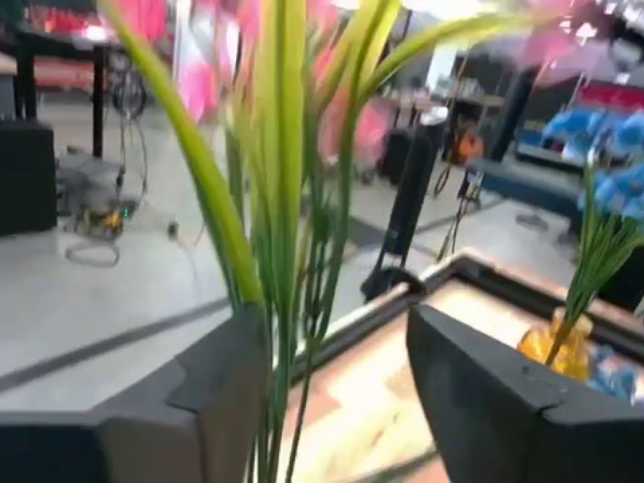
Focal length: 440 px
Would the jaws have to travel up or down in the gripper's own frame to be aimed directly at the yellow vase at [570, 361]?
Down
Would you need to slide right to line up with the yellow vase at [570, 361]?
Yes
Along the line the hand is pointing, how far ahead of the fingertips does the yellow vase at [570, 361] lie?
241 millimeters
